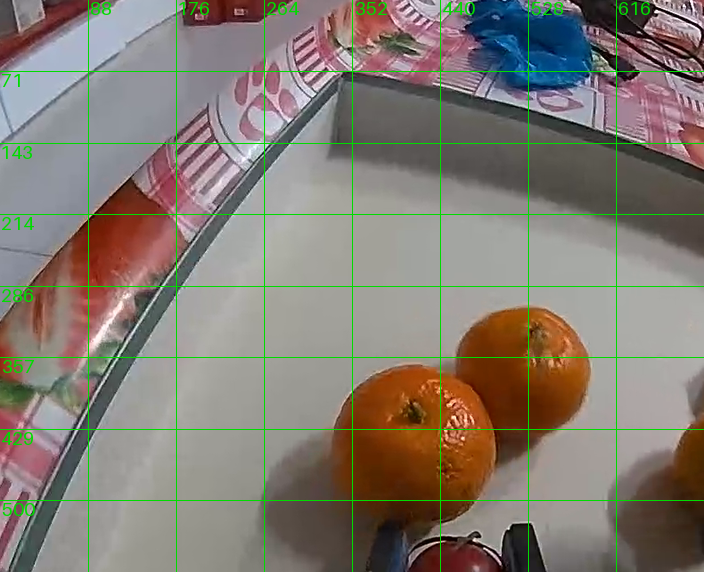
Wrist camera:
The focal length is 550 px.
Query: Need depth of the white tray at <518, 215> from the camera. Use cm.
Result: about 21.5 cm
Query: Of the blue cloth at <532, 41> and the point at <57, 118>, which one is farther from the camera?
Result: the point at <57, 118>
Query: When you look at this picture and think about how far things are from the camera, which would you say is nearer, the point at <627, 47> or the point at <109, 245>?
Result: the point at <109, 245>
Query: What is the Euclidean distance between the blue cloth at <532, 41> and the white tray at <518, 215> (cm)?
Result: about 20.0 cm
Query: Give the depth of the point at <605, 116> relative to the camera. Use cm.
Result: about 29.4 cm
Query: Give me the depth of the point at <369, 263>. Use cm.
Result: about 19.3 cm
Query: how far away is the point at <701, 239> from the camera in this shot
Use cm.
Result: about 20.9 cm
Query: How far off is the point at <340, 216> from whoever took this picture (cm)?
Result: about 21.2 cm
